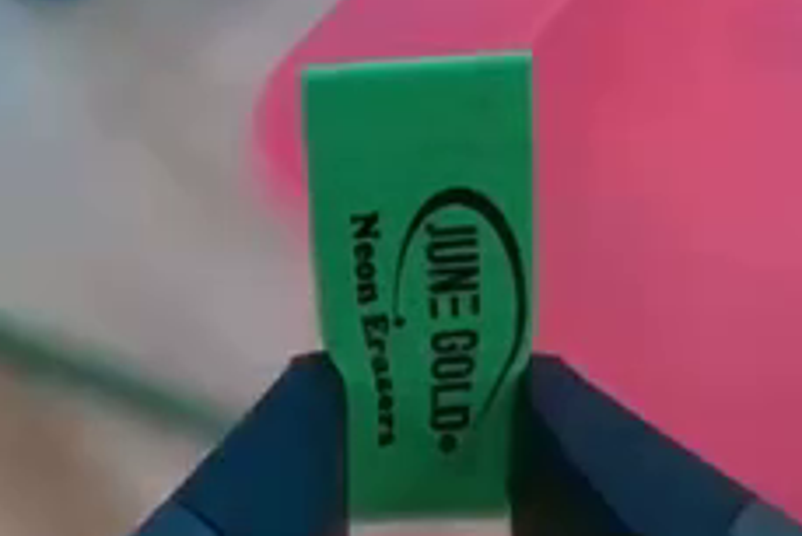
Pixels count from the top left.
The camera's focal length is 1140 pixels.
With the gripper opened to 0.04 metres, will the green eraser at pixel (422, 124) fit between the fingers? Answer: yes
